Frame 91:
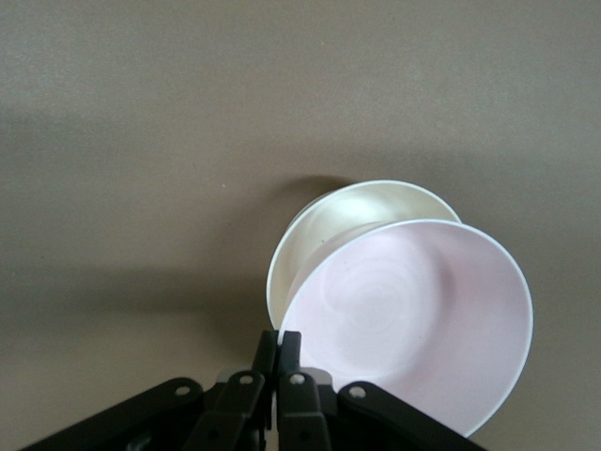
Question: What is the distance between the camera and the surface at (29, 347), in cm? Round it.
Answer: The surface at (29, 347) sits about 21 centimetres away.

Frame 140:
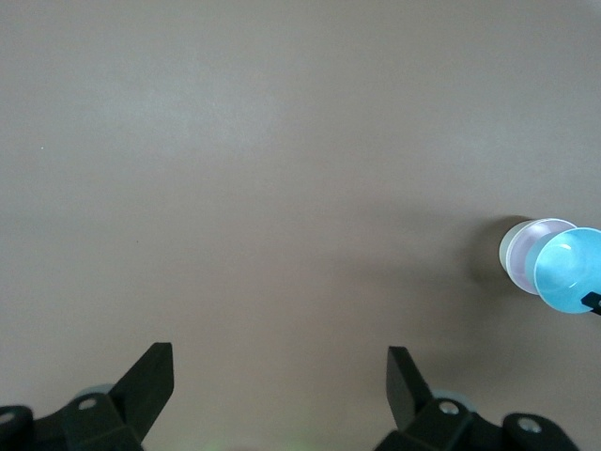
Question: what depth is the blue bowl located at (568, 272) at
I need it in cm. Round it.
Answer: That's 51 centimetres.

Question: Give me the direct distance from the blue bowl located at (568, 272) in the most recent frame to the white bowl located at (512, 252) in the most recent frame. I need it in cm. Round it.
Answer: It comes to 8 centimetres.

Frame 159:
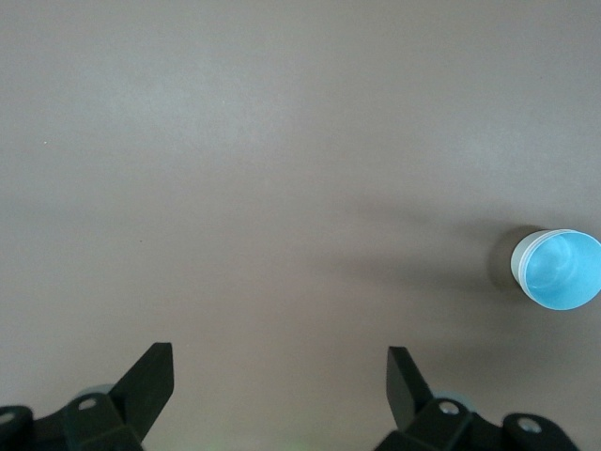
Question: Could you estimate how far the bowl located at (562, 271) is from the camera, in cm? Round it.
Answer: 56 centimetres from the camera.

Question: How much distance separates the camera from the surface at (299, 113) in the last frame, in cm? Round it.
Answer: Depth: 54 centimetres.

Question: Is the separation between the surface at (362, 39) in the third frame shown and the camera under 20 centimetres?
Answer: No.

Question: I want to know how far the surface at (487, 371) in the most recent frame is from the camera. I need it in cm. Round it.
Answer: 61 centimetres.

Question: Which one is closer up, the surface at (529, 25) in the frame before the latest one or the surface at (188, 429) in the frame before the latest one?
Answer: The surface at (529, 25) in the frame before the latest one is nearer.

